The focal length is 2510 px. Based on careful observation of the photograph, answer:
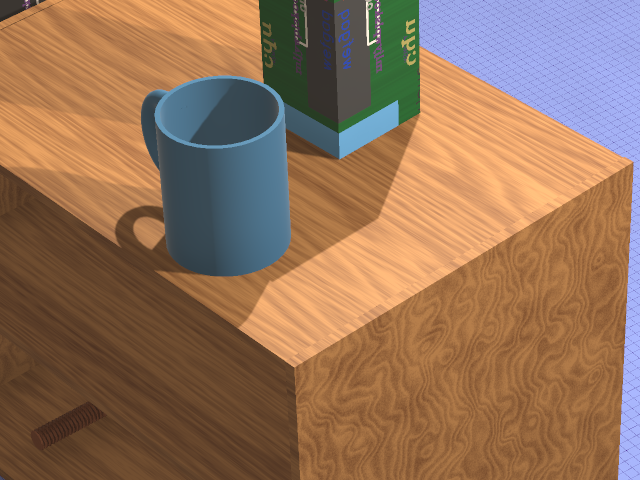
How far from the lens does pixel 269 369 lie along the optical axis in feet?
5.313

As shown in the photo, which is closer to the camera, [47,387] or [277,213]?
[277,213]

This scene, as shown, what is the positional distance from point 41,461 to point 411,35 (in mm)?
440

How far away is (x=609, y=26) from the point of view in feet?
7.269

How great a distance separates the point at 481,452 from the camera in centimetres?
156.5

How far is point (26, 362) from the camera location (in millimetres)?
1848

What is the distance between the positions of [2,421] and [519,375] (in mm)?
436

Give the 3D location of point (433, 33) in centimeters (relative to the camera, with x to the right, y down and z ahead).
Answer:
(10.0, -18.2, 221.7)

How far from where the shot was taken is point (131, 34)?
167.7cm

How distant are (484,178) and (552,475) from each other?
224 millimetres

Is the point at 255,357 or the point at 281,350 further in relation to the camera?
the point at 255,357

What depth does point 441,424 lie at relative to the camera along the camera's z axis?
4.988ft

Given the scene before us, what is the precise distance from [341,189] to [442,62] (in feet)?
0.502

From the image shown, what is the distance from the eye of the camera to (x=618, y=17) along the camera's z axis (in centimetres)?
222.7

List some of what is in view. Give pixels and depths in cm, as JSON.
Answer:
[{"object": "mug", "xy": [221, 184], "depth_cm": 142.3}]

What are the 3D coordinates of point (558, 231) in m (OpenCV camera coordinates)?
(0.144, -0.005, 1.516)

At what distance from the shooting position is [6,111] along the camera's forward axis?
1.608 m

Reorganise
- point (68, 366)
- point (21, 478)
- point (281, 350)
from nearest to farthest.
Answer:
point (281, 350) → point (68, 366) → point (21, 478)
